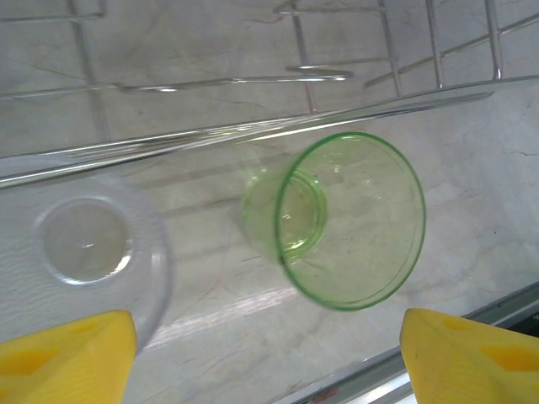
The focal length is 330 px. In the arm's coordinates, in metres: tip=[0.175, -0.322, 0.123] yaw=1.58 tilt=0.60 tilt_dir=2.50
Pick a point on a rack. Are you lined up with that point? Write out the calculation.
Rack: at (109, 153)
Spot straight below the gripper: (196, 267)
Offset right in the picture ≈ -0.044 m
Offset up in the picture ≈ 0.063 m
Picture right, in the arm's axes = (cos(yaw), sin(yaw)) = (cos(1.58), sin(1.58)) = (-0.009, 1.000)
Picture up, in the arm's axes = (-sin(yaw), cos(yaw)) = (-1.000, -0.009)
Move = offset right · picture right + offset up · picture up = -0.044 · (-0.009, 1.000) + 0.063 · (-1.000, -0.009) = (-0.063, -0.045) m
Goal = tip + move = (0.175, -0.322) + (-0.063, -0.045) = (0.112, -0.367) m
Length of the move = √((-0.063)² + (-0.045)²) = 0.077 m
Lined up (within 0.02 m)? 0.077 ≥ 0.02, so no
